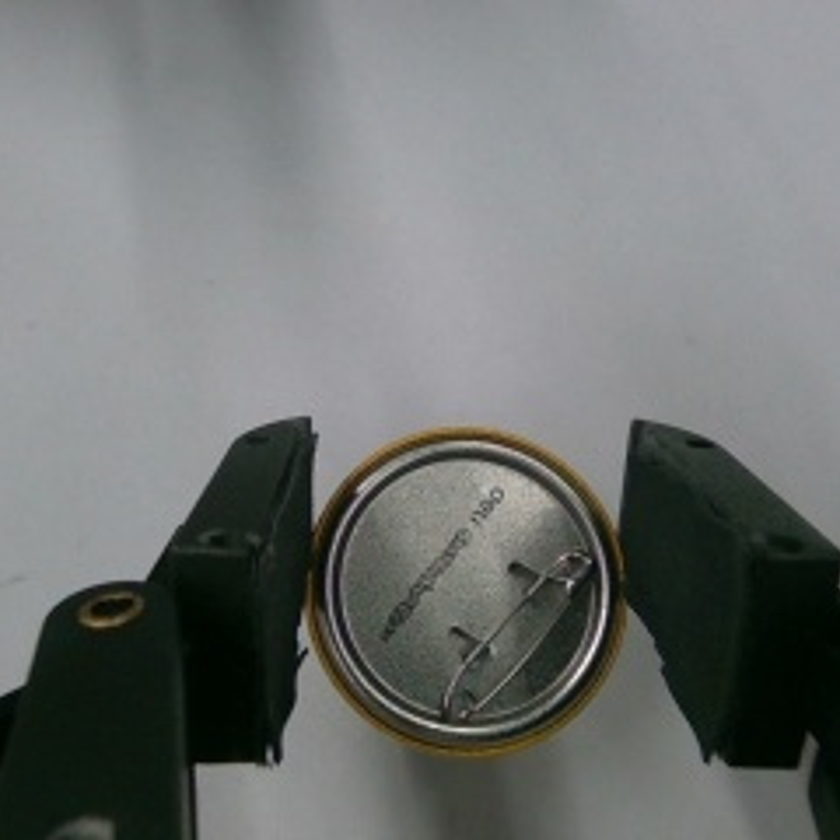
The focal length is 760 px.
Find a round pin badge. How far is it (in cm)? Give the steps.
Position in the image: (463, 589)
Edges: (465, 432), (465, 754)
Size in the image = 754 - 432 = 322 px
True size ~ 3.6 cm
Depth = focal length * true size / size in the image = 760 * 3.6 / 322 = 8.5 cm
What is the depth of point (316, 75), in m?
0.196
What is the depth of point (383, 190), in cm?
18.0
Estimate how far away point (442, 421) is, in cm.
15.5
